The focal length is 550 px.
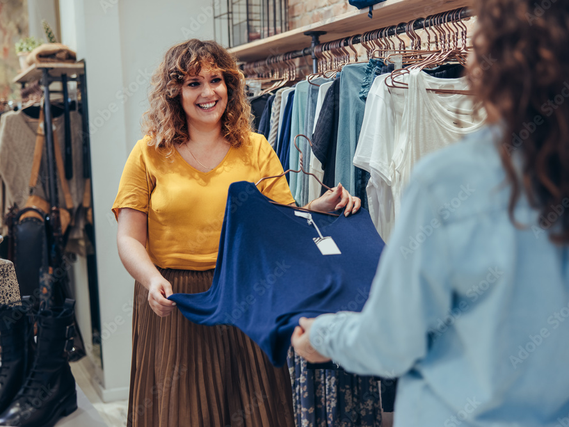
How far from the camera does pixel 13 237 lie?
3228 millimetres

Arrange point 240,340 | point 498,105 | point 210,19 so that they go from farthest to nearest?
point 210,19
point 240,340
point 498,105

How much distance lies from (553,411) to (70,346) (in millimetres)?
909

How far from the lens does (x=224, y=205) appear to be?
64.2 inches

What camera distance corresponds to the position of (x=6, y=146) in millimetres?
3292

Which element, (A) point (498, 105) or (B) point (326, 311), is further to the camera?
(B) point (326, 311)

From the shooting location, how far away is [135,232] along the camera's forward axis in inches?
64.7

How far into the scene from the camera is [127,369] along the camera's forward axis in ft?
9.90

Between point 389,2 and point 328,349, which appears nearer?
point 328,349

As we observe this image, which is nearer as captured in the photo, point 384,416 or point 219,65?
point 219,65

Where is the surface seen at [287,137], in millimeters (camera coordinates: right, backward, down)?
(12, -2508, -346)

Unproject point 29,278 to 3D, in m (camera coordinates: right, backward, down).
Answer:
(-1.25, -2.70, 0.32)

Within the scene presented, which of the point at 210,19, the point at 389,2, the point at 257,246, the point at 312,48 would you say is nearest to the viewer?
the point at 257,246

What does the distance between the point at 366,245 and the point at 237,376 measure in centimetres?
58

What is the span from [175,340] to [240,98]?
79 cm

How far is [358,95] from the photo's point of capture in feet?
6.94

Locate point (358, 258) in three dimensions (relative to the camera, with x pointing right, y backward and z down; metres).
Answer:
(0.18, -1.33, 0.11)

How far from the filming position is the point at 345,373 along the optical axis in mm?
2196

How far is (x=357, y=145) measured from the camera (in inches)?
80.5

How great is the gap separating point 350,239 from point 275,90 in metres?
1.60

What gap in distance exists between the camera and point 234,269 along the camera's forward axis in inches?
52.7

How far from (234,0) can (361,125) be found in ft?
5.50

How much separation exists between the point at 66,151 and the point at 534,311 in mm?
3087
